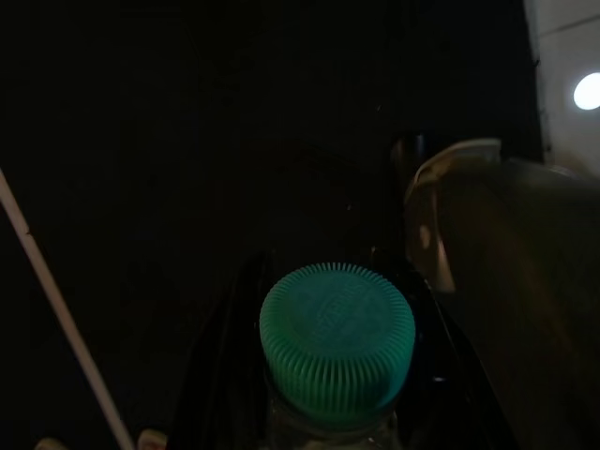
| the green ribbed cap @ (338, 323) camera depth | 0.068 metres |
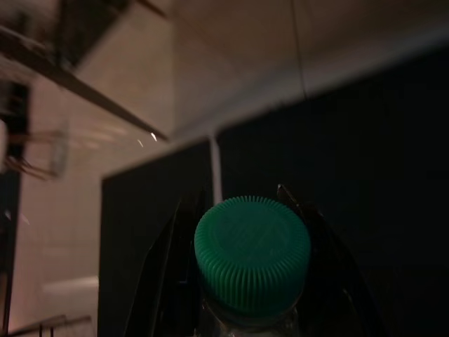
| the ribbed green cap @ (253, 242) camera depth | 0.066 metres |
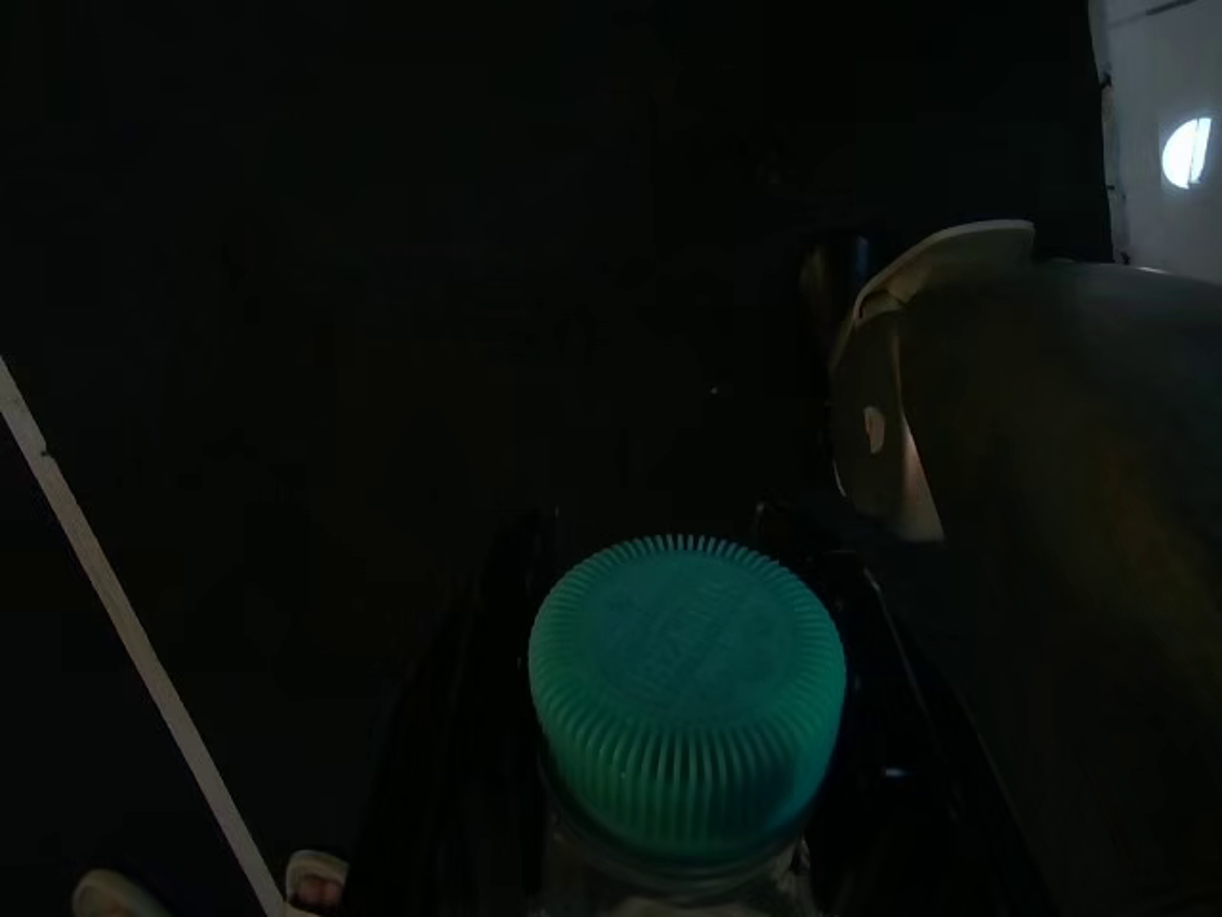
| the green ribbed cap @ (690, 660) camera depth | 0.068 metres |
